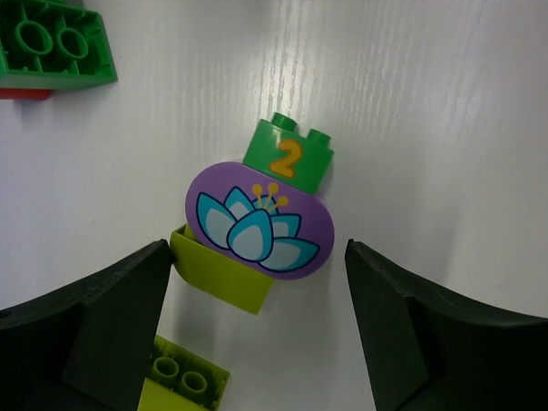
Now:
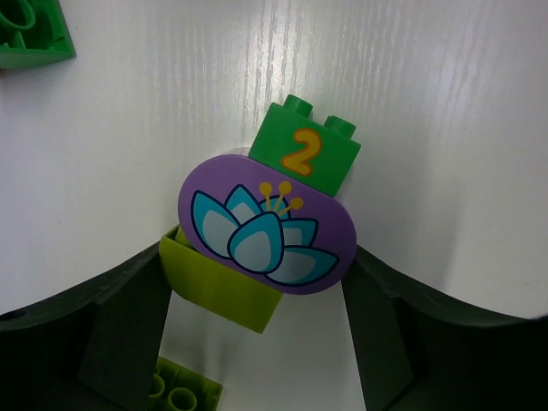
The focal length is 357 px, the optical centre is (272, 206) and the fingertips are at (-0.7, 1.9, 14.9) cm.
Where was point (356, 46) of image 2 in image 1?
[353, 78]
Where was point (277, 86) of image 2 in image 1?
[285, 109]
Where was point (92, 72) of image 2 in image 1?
[130, 93]
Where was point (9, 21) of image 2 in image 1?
[68, 52]
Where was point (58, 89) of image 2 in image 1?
[101, 107]
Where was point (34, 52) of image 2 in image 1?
[84, 76]
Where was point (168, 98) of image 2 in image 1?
[193, 117]
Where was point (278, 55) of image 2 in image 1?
[288, 84]
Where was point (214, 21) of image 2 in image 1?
[234, 54]
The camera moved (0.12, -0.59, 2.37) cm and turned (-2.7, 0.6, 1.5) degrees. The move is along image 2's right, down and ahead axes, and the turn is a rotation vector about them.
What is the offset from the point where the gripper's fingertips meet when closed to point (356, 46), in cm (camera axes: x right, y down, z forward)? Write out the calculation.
Same point in image 1: (353, 78)
Lens distortion: small
With the camera's turn undone = (353, 78) rotated by (2.7, -0.6, -1.5) degrees = (347, 57)
Disparity in y = 57 - 46 = 11 px
Pixels from centre = 57 - 206 = -149 px
Depth = (focal length * move down - pixels from centre * move ahead) / disparity = (357 * (-0.59) - (-149) * 2.37) / 11 = (-210.63 - (-353.13)) / 11 = 142.5 / 11 = 13.0 cm
Right of the camera = (x - centre x) * depth / focal length = (356 - 272) * 13.0 / 357 = 3.1 cm
Down from the camera = (y - centre y) * depth / focal length = (46 - 206) * 13.0 / 357 = -5.8 cm
From the fingertips = (right, down, depth) - fingertips = (3.1, -5.8, 13.0) - (-0.7, 1.9, 14.9) = (3.8, -7.7, -1.9) cm
Is that point where the fingertips would close? no
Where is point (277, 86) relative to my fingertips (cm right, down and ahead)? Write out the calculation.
Same point in image 1: (285, 109)
Lens distortion: small
With the camera's turn undone = (285, 109) rotated by (2.7, -0.6, -1.5) degrees = (279, 90)
Disparity in y = 90 - 86 = 4 px, too small to triangulate
Depth by eye: about 13.8 cm
Right of the camera = (x - centre x) * depth / focal length = (277 - 272) * 13.8 / 357 = 0.2 cm
Down from the camera = (y - centre y) * depth / focal length = (86 - 206) * 13.8 / 357 = -4.6 cm
From the fingertips = (right, down, depth) - fingertips = (0.2, -4.6, 13.8) - (-0.7, 1.9, 14.9) = (0.9, -6.5, -1.1) cm
Is that point where the fingertips would close? no
